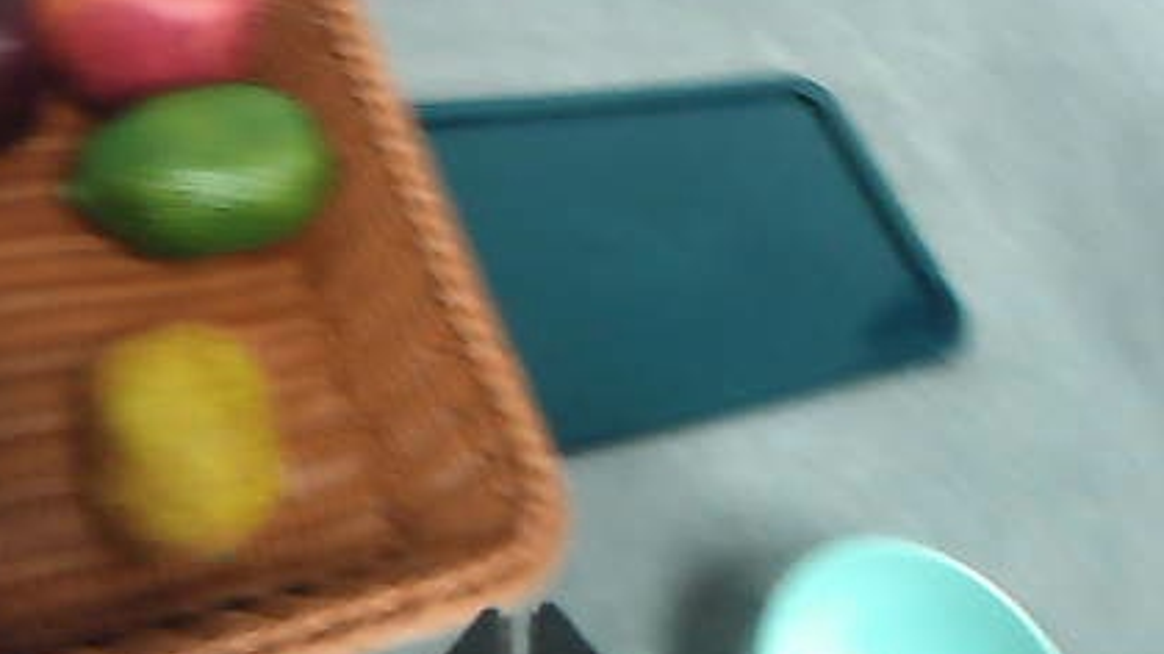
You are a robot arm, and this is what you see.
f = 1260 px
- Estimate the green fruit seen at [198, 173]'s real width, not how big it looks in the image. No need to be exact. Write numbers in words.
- two inches
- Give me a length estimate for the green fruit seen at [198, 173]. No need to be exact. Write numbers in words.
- three inches
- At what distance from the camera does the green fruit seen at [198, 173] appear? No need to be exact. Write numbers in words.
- fifteen inches
